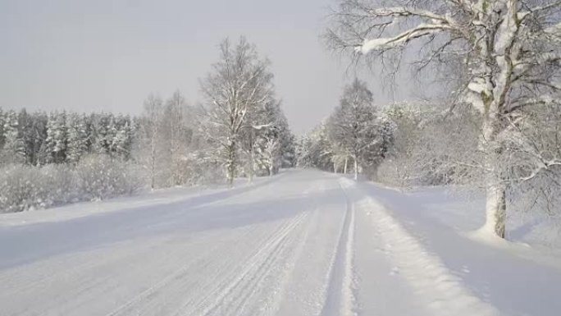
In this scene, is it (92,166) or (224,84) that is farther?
(224,84)

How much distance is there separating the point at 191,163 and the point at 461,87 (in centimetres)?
2679

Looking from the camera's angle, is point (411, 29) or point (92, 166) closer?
point (411, 29)

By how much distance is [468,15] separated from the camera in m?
9.82

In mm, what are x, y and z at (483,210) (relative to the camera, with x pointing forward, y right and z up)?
(20625, 10200, -2638)

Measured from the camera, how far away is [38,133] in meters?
75.2

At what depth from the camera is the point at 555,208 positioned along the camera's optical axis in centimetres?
898

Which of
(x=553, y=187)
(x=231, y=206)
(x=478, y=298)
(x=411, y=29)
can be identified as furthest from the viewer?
(x=231, y=206)

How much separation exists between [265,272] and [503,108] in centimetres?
705

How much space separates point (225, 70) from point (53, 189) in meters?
16.4

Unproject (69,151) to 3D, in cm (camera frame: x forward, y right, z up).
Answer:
(7162, -3685, 114)

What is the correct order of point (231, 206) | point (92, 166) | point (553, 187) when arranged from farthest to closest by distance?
point (92, 166) → point (231, 206) → point (553, 187)

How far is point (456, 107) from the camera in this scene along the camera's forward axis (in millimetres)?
10648

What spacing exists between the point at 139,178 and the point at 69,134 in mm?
57379

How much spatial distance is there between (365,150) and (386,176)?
11460mm

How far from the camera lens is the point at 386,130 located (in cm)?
6094

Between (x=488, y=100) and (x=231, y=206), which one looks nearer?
(x=488, y=100)

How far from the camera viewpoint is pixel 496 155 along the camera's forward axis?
889cm

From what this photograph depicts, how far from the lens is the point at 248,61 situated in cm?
3073

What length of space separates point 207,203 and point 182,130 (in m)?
25.0

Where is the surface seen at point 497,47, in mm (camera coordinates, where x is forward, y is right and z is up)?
(9328, 4930, 2516)

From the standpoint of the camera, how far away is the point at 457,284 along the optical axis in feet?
18.5

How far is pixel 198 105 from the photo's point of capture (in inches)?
1323
